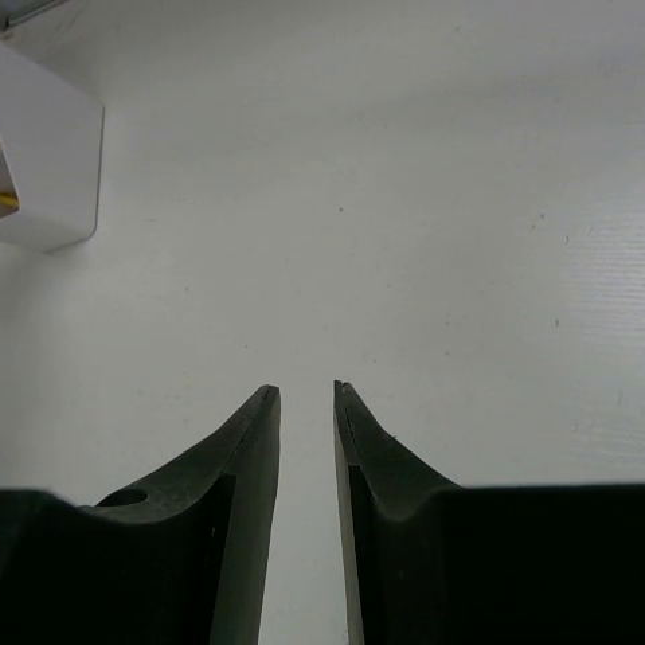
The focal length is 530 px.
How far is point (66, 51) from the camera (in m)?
0.580
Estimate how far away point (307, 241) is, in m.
0.365
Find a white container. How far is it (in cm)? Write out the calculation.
Position in the image: (46, 124)
Edges: (7, 48), (37, 248)
Apparent span = sqrt((37 - 7)^2 + (248 - 48)^2) = 202 px
True span: about 17.1 cm
Depth = focal length * true span / apparent span = 530 * 17.1 / 202 = 44.9 cm
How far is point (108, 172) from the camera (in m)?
0.501
